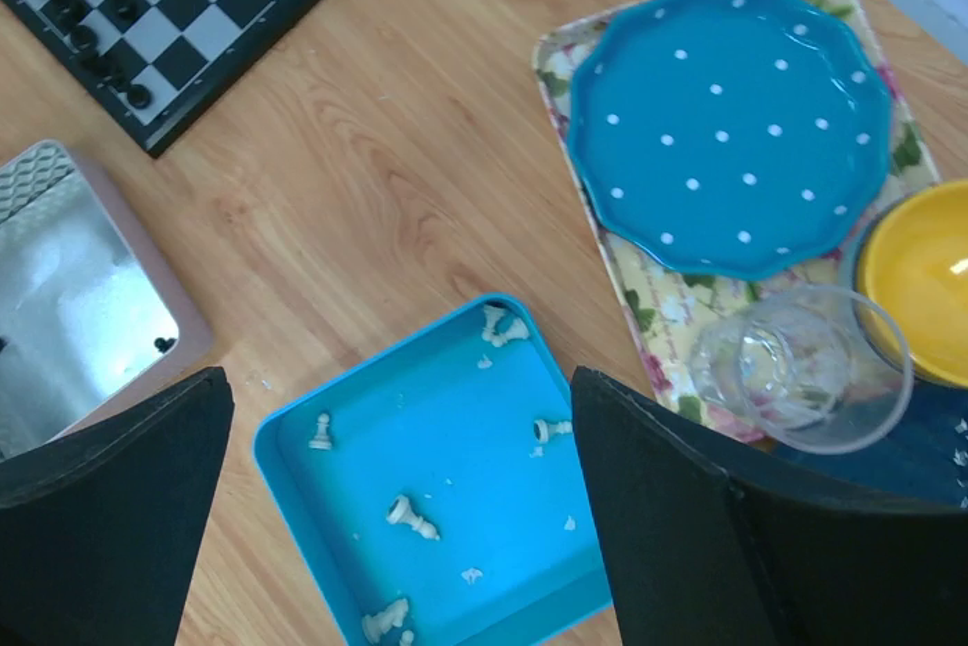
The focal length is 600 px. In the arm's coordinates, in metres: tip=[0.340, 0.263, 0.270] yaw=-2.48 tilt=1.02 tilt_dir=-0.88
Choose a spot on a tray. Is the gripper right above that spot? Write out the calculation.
Tray: pixel (433, 414)
Going straight down, the gripper lands at: (418, 389)
Gap right in the image ≈ 0.009 m
Gap up in the image ≈ -0.016 m
Image right, in the arm's axes = (cos(yaw), sin(yaw)) = (cos(-2.48), sin(-2.48)) = (-0.789, -0.614)
Image up, in the arm's axes = (-sin(yaw), cos(yaw)) = (0.614, -0.789)
Move = gap right · image right + gap up · image up = 0.009 · (-0.789, -0.614) + (-0.016) · (0.614, -0.789) = (-0.017, 0.007) m
New position = tip + move = (0.340, 0.263) + (-0.017, 0.007) = (0.323, 0.270) m
Length of the move = √((-0.017)² + 0.007²) = 0.018 m
Lined up (within 0.02 m)? 0.018 < 0.02, so yes
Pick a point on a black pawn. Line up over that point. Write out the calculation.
Black pawn: pixel (140, 96)
Going straight down, the gripper lands at: (418, 389)
Gap right in the image ≈ -0.193 m
Gap up in the image ≈ 0.208 m
Image right, in the arm's axes = (cos(yaw), sin(yaw)) = (cos(-2.48), sin(-2.48)) = (-0.789, -0.614)
Image up, in the arm's axes = (-sin(yaw), cos(yaw)) = (0.614, -0.789)
Move = gap right · image right + gap up · image up = -0.193 · (-0.789, -0.614) + 0.208 · (0.614, -0.789) = (0.280, -0.046) m
New position = tip + move = (0.340, 0.263) + (0.280, -0.046) = (0.620, 0.217) m
Length of the move = √(0.280² + (-0.046)²) = 0.284 m
Lined up to begin with (within 0.02 m)? 0.284 ≥ 0.02, so no
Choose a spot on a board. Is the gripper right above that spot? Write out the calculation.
Board: pixel (201, 29)
Going straight down, the gripper lands at: (418, 389)
Gap right in the image ≈ -0.152 m
Gap up in the image ≈ 0.258 m
Image right, in the arm's axes = (cos(yaw), sin(yaw)) = (cos(-2.48), sin(-2.48)) = (-0.789, -0.614)
Image up, in the arm's axes = (-sin(yaw), cos(yaw)) = (0.614, -0.789)
Move = gap right · image right + gap up · image up = -0.152 · (-0.789, -0.614) + 0.258 · (0.614, -0.789) = (0.278, -0.110) m
New position = tip + move = (0.340, 0.263) + (0.278, -0.110) = (0.618, 0.153) m
Length of the move = √(0.278² + (-0.110)²) = 0.299 m
Lined up (within 0.02 m)? 0.299 ≥ 0.02, so no
